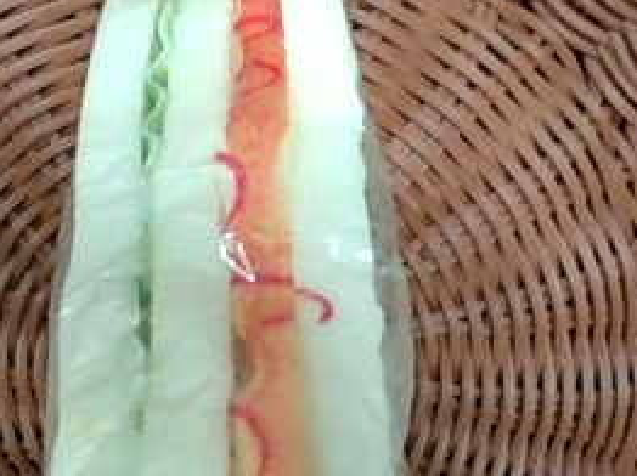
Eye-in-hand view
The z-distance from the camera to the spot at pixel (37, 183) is 0.216 m.
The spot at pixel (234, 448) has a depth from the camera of 0.126 m.
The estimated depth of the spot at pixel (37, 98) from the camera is 0.210 m.
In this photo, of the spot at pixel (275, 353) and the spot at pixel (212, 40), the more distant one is the spot at pixel (212, 40).
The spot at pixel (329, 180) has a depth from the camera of 0.152 m.
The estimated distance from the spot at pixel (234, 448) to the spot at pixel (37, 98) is 0.116 m.
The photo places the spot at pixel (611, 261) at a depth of 0.222 m.
